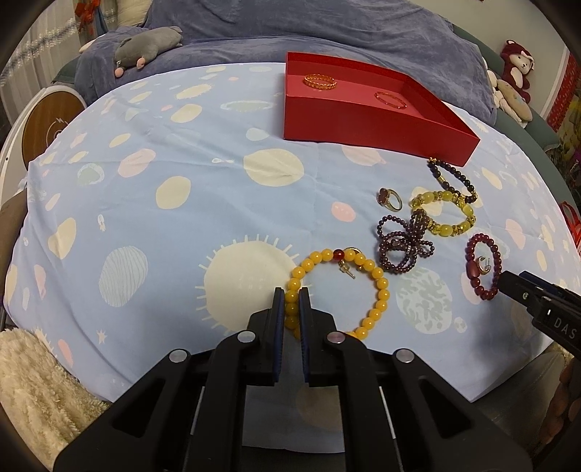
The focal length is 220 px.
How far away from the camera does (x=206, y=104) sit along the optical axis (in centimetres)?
25.5

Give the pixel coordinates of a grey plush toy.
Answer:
(145, 47)

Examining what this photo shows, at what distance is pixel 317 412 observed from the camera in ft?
0.300

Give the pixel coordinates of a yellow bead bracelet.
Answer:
(377, 290)

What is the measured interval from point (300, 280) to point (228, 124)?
7.62 inches

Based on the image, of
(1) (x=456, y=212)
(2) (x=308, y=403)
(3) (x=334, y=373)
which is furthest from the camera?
(1) (x=456, y=212)

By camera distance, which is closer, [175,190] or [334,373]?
[334,373]

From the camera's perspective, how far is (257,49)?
26.44 inches

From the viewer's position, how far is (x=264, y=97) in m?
0.269

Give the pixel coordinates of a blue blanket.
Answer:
(326,36)

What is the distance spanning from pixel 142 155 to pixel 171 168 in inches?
2.19

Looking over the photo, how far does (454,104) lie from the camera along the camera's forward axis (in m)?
0.729

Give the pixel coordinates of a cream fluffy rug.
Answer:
[32,391]

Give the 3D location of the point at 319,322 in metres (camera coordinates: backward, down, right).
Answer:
(-0.090, 0.037, 0.012)

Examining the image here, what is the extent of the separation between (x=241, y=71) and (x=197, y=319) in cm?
44.0

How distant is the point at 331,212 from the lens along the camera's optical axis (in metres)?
0.164

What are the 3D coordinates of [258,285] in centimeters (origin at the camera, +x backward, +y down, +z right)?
(-13.0, 3.0, -1.9)

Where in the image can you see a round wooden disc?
(47, 123)

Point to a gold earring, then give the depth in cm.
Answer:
(346,271), 13.9 cm

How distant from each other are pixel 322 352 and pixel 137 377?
0.113m

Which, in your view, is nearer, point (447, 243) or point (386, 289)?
point (386, 289)

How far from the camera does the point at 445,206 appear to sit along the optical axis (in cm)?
18.2

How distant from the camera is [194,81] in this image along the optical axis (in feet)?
1.055
